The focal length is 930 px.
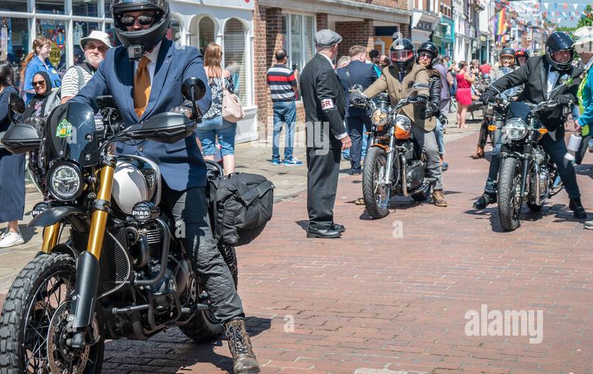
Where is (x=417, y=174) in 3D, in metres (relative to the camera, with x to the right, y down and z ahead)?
(1.39, -0.15, 10.71)

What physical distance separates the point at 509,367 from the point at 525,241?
3948 millimetres

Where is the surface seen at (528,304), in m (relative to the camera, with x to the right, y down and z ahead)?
(1.57, 0.80, 6.30)

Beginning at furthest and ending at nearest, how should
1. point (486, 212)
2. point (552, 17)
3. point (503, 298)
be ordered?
point (552, 17)
point (486, 212)
point (503, 298)

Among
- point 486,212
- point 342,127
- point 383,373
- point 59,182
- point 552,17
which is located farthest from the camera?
point 552,17

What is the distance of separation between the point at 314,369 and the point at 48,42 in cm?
725

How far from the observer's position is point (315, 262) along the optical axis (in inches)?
309

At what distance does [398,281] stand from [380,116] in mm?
3600

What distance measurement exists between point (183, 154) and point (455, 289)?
117 inches

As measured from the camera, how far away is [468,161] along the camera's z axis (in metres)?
15.9

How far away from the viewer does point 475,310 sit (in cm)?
614

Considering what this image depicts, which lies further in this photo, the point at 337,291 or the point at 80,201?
the point at 337,291

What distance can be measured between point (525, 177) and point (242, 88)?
442 inches

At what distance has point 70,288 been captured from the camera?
13.3 feet

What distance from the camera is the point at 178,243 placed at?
15.0ft

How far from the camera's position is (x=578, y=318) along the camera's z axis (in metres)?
5.93

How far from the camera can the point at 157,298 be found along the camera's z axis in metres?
4.33

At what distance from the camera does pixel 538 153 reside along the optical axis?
9888 mm

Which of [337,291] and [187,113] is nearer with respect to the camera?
[187,113]

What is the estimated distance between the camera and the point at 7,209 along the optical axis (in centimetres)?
861

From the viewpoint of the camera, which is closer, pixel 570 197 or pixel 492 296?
pixel 492 296

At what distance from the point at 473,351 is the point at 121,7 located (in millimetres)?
2673

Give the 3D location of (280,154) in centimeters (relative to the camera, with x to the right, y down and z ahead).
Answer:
(-29, -62, 1751)
